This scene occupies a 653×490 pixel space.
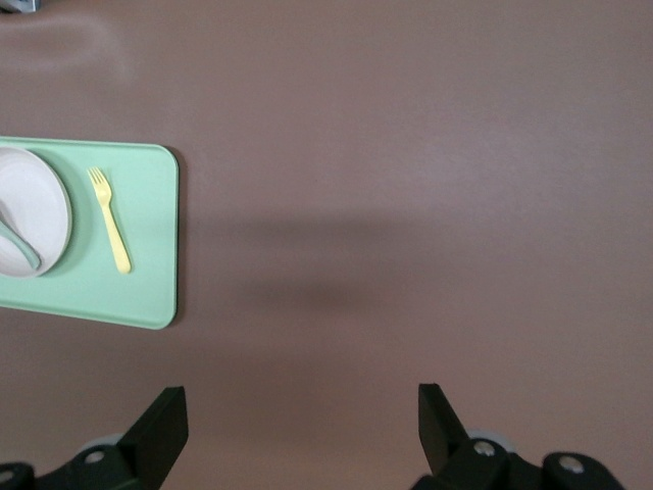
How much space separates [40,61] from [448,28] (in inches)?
22.57

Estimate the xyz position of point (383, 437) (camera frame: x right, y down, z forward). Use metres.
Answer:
(0.074, 0.262, 0.540)

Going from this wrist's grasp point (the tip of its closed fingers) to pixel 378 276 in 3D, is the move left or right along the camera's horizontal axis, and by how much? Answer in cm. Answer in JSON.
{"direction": "right", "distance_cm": 7.4}

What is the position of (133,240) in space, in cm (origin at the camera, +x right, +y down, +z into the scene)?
(-28.7, -0.9, 57.7)

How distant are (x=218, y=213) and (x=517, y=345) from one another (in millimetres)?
427

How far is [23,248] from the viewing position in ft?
1.99

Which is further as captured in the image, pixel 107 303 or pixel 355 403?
pixel 107 303

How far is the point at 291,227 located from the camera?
52.9 cm

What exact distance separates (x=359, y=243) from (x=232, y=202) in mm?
184

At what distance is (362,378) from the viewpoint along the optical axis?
0.54 meters

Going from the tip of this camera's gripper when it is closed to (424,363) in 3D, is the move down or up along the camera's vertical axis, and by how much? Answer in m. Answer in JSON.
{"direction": "down", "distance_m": 0.094}

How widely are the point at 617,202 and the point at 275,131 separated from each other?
41.9 cm

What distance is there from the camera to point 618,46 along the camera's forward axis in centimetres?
43.1

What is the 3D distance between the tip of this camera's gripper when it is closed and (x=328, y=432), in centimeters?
44.0

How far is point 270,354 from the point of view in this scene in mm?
558

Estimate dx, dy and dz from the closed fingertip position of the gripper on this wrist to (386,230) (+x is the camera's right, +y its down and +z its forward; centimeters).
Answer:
(8.4, -8.1, 34.1)

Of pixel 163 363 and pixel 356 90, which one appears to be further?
pixel 163 363

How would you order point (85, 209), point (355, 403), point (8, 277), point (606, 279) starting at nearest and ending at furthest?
point (606, 279) < point (355, 403) < point (85, 209) < point (8, 277)

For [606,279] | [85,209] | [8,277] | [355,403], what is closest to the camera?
[606,279]

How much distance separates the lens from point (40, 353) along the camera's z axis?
639 millimetres

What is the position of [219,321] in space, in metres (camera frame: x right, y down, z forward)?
(-0.157, 0.107, 0.567)

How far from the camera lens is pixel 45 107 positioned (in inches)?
22.85

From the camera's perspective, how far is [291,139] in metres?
0.52

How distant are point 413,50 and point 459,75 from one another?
63 mm

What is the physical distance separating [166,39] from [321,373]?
1.650 ft

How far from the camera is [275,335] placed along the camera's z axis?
0.55 metres

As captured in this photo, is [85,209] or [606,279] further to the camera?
[85,209]
